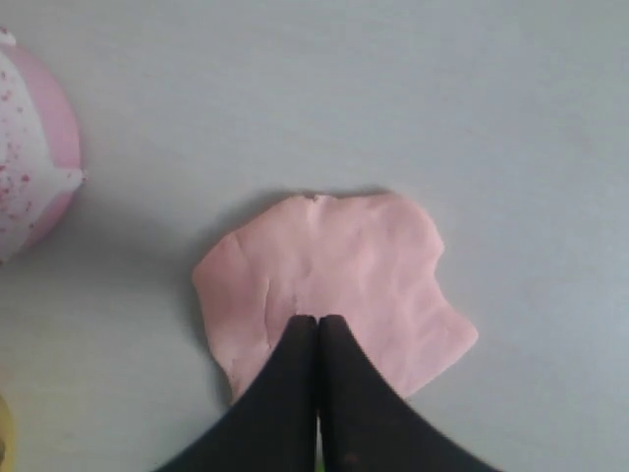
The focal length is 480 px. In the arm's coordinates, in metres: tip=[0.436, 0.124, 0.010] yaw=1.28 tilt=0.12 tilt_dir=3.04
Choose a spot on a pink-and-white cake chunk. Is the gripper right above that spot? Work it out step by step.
Pink-and-white cake chunk: at (29, 147)
Spot straight below the gripper: (318, 310)
Gap right in the image ~ -0.070 m
Gap up in the image ~ 0.048 m
Image right, in the arm's axes = (cos(yaw), sin(yaw)) = (cos(1.28), sin(1.28)) = (0.287, 0.958)
Image up, in the arm's axes = (-sin(yaw), cos(yaw)) = (-0.958, 0.287)
Move = gap right * image right + gap up * image up = -0.070 * (0.287, 0.958) + 0.048 * (-0.958, 0.287) = (-0.066, -0.053) m
Goal = tip + move = (0.436, 0.124) + (-0.066, -0.053) = (0.370, 0.071) m
Distance to move = sqrt((-0.066)**2 + (-0.053)**2) = 0.085 m
Lined up (within 0.02 m)? 0.085 >= 0.02, so no
